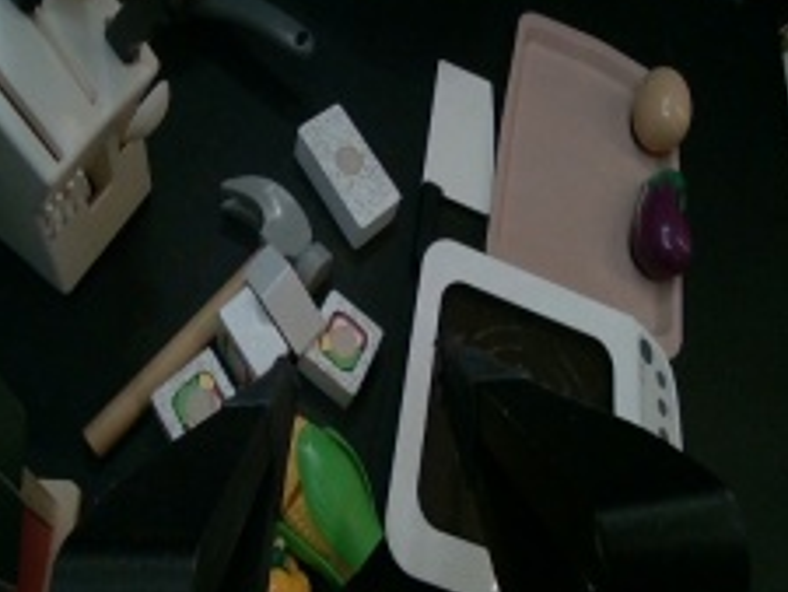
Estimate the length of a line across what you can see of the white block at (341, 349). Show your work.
Physical span ≈ 3.2 cm
Edges: (320, 340), (368, 361)
Span in pixels = √((368 − 320)² + (361 − 340)²) = 52 px
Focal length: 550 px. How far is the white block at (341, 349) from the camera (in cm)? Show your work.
Distance from the camera = focal length × physical span / span in pixels = 550 × 3.2 / 52 = 33.8 cm
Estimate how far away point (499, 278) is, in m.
0.378
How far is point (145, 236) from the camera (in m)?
0.368
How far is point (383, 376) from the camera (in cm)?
36.9
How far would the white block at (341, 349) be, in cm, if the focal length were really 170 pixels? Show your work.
Distance from the camera = focal length × physical span / span in pixels = 170 × 3.2 / 52 = 10.5 cm
